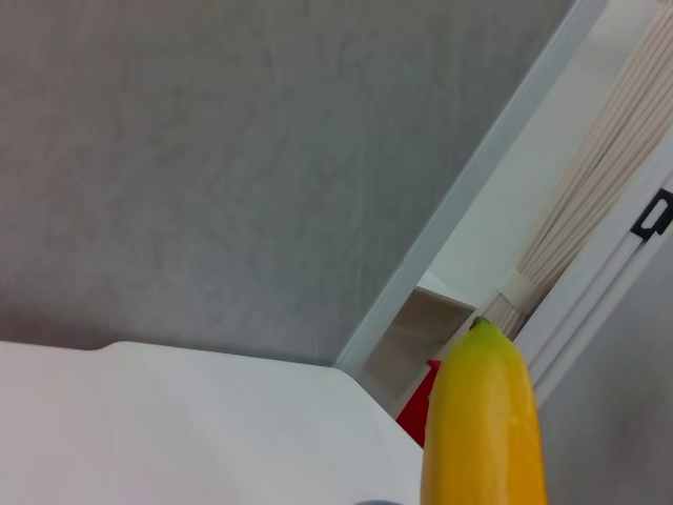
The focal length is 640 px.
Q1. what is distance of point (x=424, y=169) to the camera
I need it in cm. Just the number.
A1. 76.7

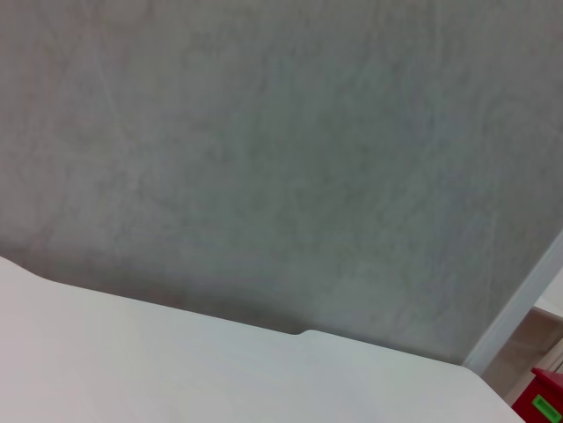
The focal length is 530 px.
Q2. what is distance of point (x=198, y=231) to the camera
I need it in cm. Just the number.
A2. 56.0

